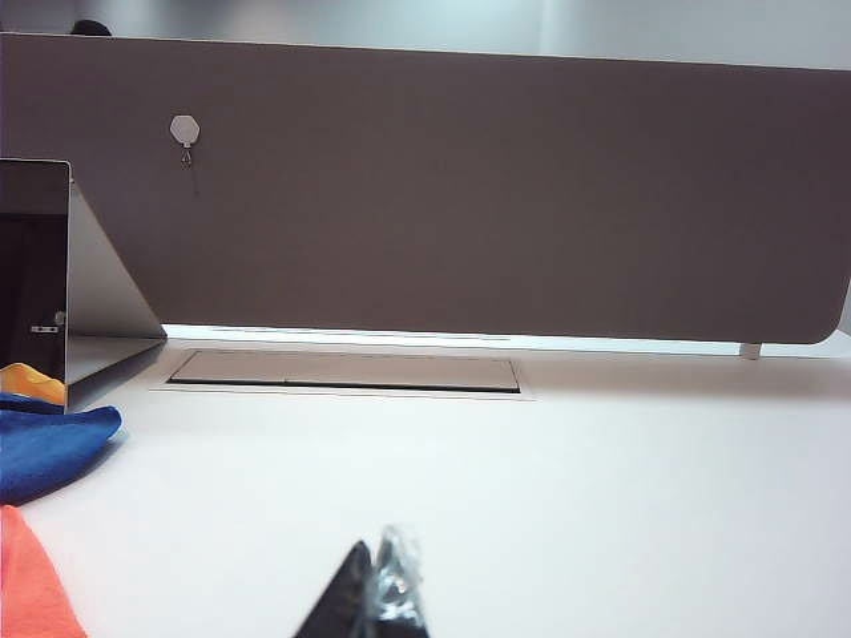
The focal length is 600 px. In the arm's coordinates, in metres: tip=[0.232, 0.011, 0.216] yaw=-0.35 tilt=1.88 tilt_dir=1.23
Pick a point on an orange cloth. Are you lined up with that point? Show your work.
Orange cloth: at (36, 610)
Going straight down, the gripper lands: below the image
Offset right in the image ≈ -0.195 m
Offset up in the image ≈ 0.179 m
Image right, in the arm's axes = (cos(yaw), sin(yaw)) = (cos(-0.35), sin(-0.35)) = (0.939, -0.343)
Image up, in the arm's axes = (-sin(yaw), cos(yaw)) = (0.343, 0.939)
Move = offset right * image right + offset up * image up = -0.195 * (0.939, -0.343) + 0.179 * (0.343, 0.939) = (-0.122, 0.235) m
Target = tip + move = (0.232, 0.011) + (-0.122, 0.235) = (0.110, 0.246) m
Distance to move = sqrt((-0.122)^2 + 0.235^2) = 0.265 m
Lined up (within 0.02 m)? 0.265 >= 0.02, so no
